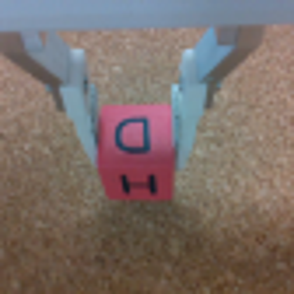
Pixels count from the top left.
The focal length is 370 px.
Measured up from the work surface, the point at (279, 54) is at 0 millimetres.
